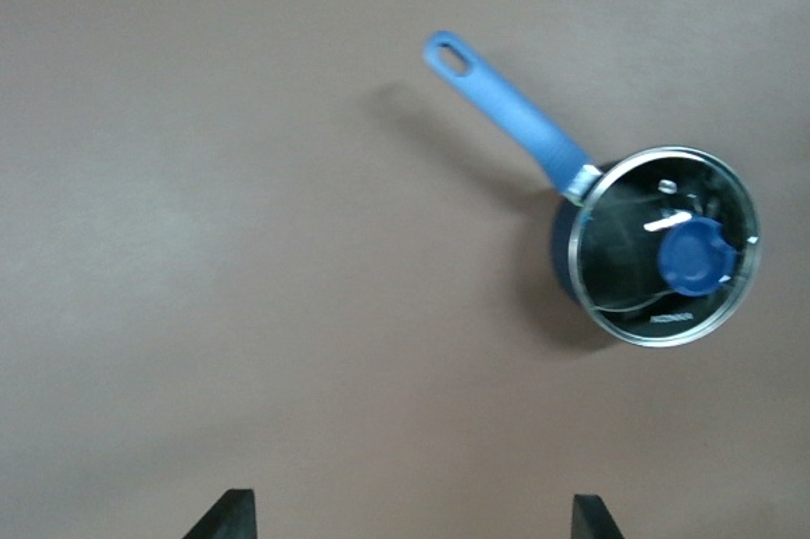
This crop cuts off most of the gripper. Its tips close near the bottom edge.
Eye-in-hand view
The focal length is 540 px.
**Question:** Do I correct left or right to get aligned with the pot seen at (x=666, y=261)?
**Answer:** Right.

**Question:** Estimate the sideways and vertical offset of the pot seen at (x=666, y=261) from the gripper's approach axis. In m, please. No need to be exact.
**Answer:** 0.18 metres to the right / 0.09 metres up.

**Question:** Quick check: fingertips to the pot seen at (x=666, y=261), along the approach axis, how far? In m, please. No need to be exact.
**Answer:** 0.27 metres.

